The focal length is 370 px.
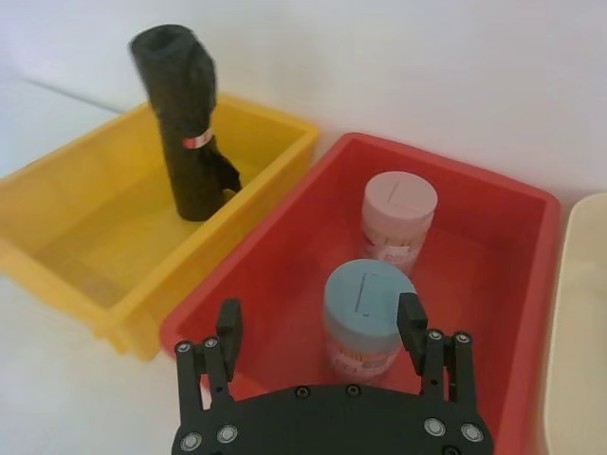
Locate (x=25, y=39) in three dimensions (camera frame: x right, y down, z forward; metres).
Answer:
(-0.374, -0.253, 0.496)

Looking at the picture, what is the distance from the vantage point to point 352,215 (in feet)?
1.17

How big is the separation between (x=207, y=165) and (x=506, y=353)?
0.25m

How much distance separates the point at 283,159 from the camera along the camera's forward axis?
0.30m

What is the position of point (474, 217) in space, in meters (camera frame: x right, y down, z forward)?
(0.144, -0.009, 0.315)

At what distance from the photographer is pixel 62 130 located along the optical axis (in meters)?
0.46

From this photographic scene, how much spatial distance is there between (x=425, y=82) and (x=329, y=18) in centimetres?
9.1

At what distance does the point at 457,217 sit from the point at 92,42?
0.45m

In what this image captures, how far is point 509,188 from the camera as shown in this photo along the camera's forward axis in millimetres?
284

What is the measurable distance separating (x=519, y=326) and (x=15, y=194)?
1.195 ft

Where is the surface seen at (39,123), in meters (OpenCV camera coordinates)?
(-0.338, -0.133, 0.472)

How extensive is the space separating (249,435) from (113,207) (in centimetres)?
32.2

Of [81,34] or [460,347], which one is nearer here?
[460,347]

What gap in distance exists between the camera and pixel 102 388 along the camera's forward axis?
0.802 ft

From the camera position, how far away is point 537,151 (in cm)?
28.3

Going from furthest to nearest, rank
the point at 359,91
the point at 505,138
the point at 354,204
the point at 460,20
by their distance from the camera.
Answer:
the point at 354,204 → the point at 359,91 → the point at 505,138 → the point at 460,20

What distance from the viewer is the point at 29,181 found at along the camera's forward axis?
297 millimetres

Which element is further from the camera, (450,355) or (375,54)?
(375,54)

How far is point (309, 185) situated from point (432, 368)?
0.17 metres

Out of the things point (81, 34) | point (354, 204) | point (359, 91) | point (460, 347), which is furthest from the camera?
point (81, 34)

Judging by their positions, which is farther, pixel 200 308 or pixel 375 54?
pixel 375 54

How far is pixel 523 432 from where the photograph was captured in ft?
0.54

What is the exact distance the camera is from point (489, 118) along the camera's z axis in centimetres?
28.4
